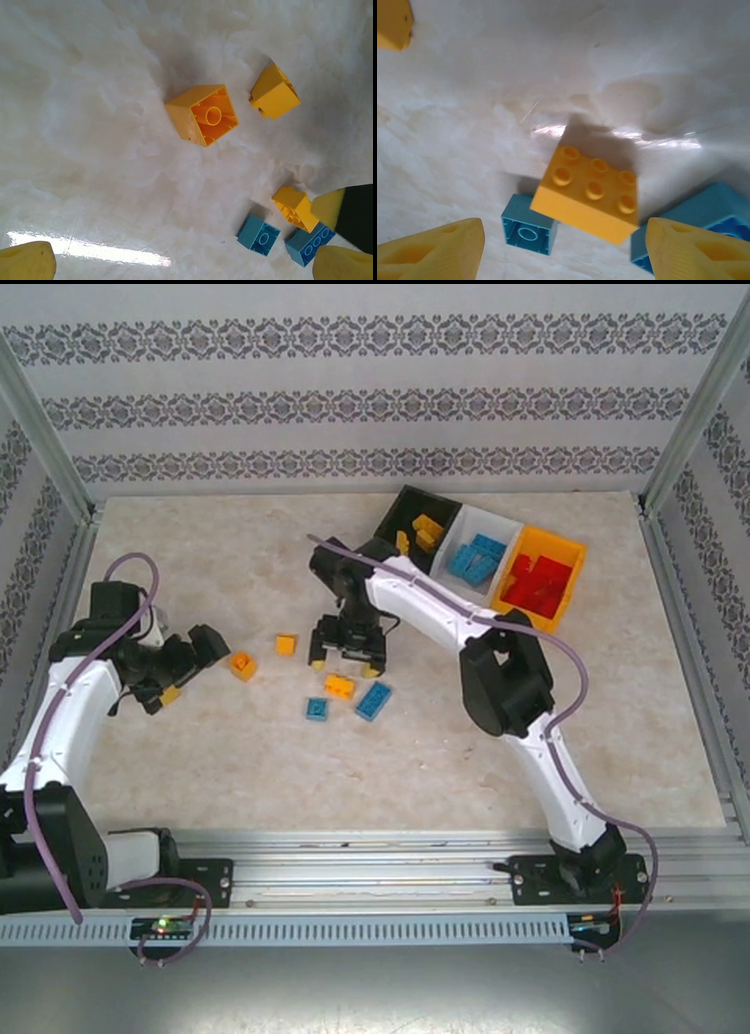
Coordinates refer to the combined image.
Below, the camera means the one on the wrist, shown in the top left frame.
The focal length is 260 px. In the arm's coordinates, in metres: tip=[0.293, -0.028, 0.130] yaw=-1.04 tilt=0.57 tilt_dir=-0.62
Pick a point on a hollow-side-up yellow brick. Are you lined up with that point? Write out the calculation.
Hollow-side-up yellow brick: at (202, 114)
Going straight down, the gripper lands at: (103, 175)
Error right in the image ≈ 0.060 m
Error up in the image ≈ 0.045 m
Image right, in the arm's axes = (cos(yaw), sin(yaw)) = (cos(-1.04), sin(-1.04)) = (0.506, -0.862)
Image up, in the arm's axes = (-sin(yaw), cos(yaw)) = (0.862, 0.506)
Move = error right × image right + error up × image up = 0.060 × (0.506, -0.862) + 0.045 × (0.862, 0.506) = (0.069, -0.029) m
Target = tip + move = (0.293, -0.028) + (0.069, -0.029) = (0.362, -0.057) m
Distance to move = √(0.069² + (-0.029)²) = 0.075 m
Lined up (within 0.02 m)? 0.075 ≥ 0.02, so no
